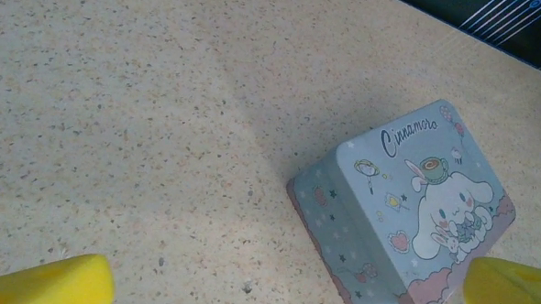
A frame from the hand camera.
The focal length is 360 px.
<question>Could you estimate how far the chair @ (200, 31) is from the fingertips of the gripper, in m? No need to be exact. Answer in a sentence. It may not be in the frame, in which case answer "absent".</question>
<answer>absent</answer>
